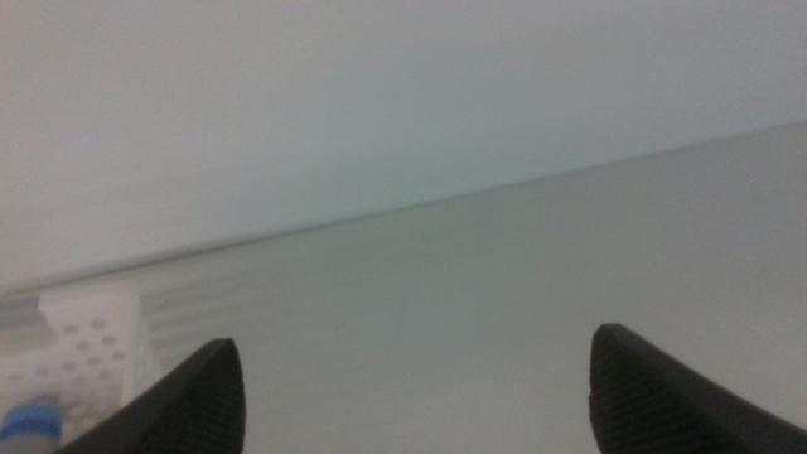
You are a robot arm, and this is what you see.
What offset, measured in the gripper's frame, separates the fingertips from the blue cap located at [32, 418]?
22.9 centimetres to the left, 16.0 centimetres down, 18.3 centimetres forward
